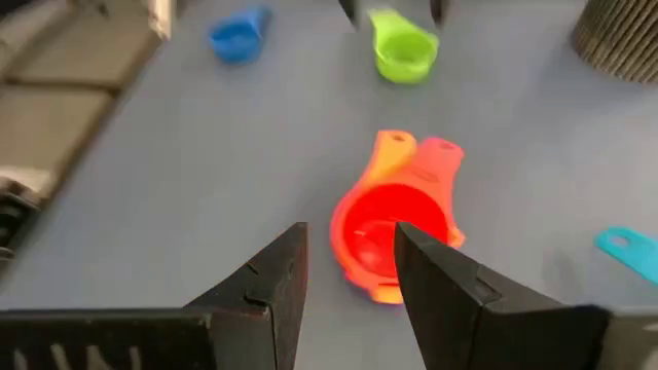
To put the light blue handle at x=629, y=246 on the opposite side of the green cup in the camera's view, should it be moved right or left?
A. left
B. right
-> A
Suppose a radar at the camera lens pinged once. Would the echo off the green cup arrive before the echo off the light blue handle?
A. yes
B. no
-> B
Horizontally in the camera view, the space between the light blue handle and the green cup lies on which side of the light blue handle, left or right?
A. right
B. left
-> B
If a depth map placed the light blue handle at the distance where the green cup really is, would the mapped distance for the light blue handle be too high or too low?
A. too low
B. too high
-> B
